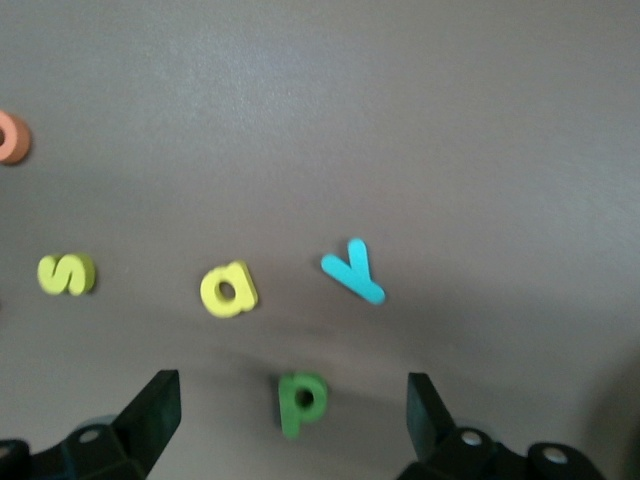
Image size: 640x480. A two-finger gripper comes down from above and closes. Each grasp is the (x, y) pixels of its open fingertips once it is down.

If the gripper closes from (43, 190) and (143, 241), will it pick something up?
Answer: No

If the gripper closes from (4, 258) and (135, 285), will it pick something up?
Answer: Yes

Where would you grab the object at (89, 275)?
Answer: [[67, 232], [71, 310]]

